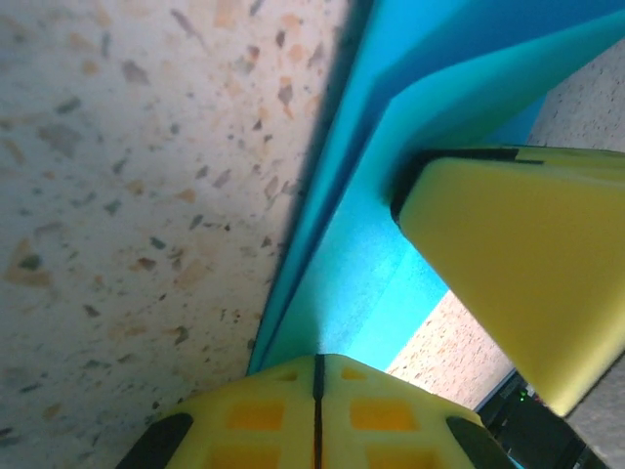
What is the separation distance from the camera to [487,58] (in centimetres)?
6.8

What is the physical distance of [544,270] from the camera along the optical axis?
0.055 m

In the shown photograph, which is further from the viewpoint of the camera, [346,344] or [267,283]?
[346,344]

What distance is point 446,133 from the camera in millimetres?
78

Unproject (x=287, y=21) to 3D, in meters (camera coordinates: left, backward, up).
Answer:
(0.003, -0.049, 0.028)

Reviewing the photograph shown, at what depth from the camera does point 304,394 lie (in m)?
0.069

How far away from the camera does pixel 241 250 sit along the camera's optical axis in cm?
6.2

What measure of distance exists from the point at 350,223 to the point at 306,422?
36 millimetres

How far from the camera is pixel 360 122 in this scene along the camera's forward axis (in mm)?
62

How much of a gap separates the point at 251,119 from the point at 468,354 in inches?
7.99

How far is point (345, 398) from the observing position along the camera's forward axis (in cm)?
6.8

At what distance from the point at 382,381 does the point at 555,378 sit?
30 mm

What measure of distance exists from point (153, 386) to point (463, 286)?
54mm

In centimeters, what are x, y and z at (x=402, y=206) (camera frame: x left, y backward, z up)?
(-1.7, -7.1, 0.5)

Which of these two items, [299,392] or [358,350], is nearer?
[299,392]

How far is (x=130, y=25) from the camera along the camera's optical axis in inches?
1.49
